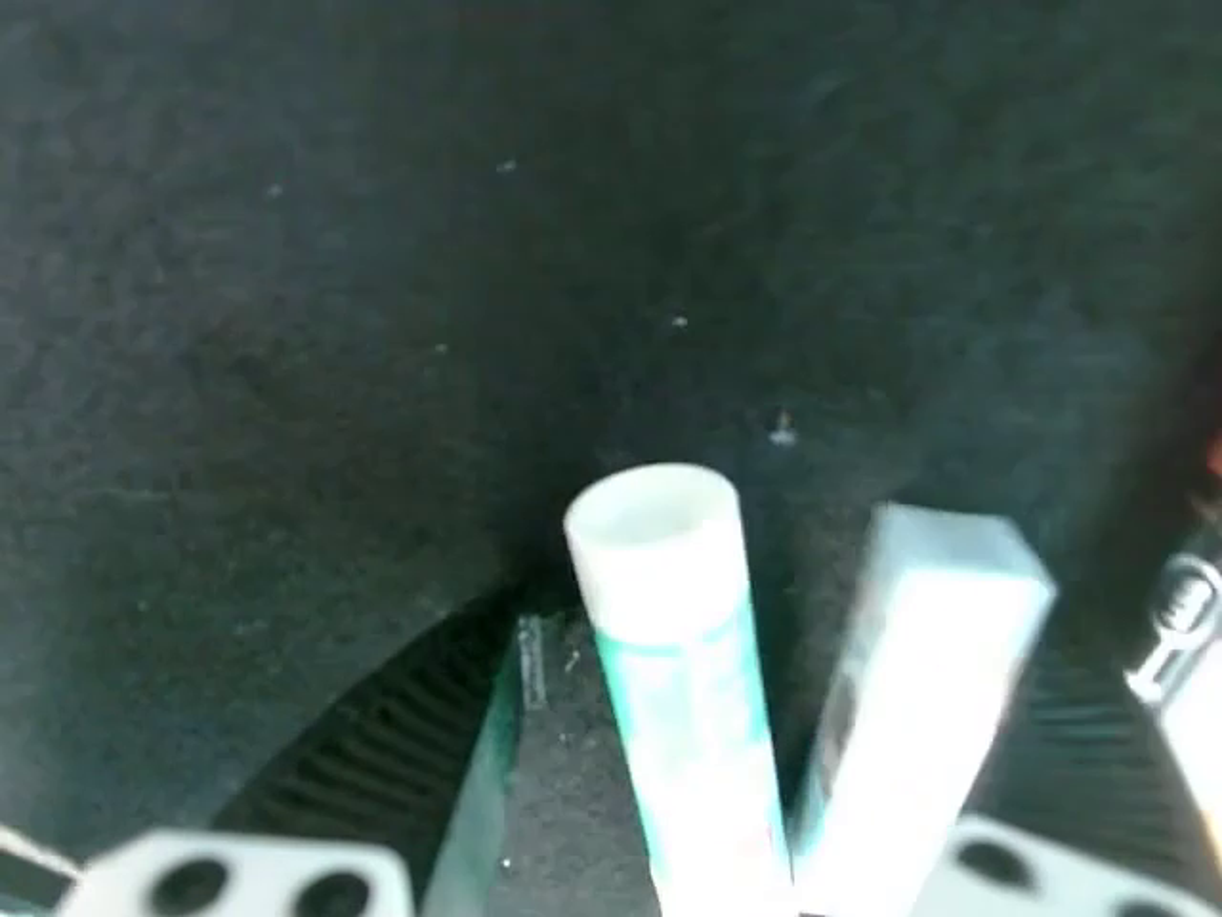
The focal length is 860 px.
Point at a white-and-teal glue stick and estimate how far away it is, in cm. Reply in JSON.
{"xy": [655, 530], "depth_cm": 9.1}
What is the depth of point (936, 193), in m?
0.09
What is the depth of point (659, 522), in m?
0.09
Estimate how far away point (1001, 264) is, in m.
0.09
